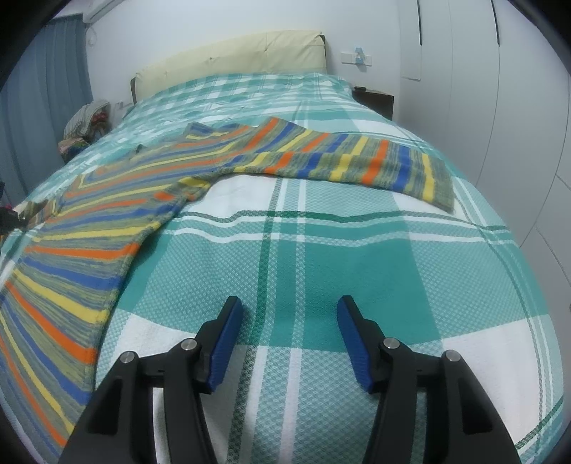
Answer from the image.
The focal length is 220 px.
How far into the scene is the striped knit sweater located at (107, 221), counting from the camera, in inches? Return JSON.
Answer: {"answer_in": 7.0}
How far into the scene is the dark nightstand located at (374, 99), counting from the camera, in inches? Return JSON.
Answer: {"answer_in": 43.6}
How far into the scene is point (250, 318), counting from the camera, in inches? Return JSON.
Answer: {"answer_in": 4.1}
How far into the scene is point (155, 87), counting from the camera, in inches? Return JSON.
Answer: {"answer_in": 46.0}
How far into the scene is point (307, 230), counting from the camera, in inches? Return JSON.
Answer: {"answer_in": 5.6}
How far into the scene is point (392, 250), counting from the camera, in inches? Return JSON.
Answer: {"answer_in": 4.9}
